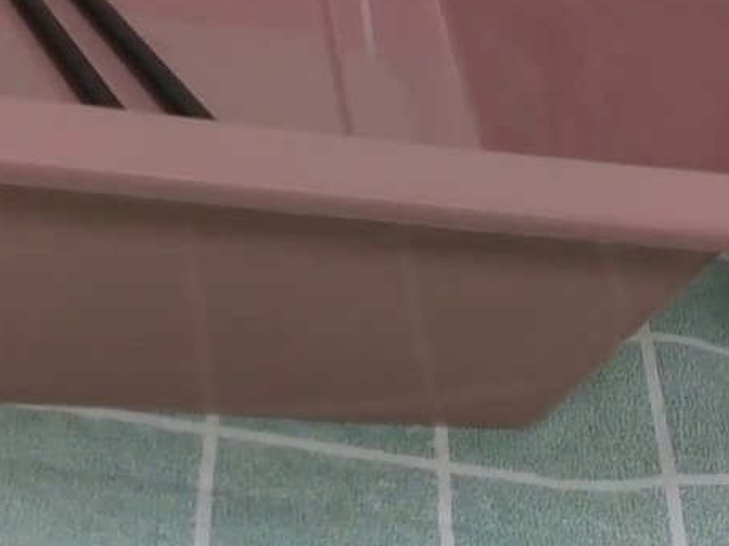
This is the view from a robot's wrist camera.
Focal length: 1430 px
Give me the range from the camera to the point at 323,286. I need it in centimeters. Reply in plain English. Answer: Roughly 23.8 cm.
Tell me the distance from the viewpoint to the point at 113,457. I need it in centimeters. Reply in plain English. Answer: Its depth is about 26.4 cm.
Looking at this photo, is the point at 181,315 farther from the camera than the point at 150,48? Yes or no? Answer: no
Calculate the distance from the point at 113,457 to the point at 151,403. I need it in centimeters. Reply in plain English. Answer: Best guess: 1.4 cm.
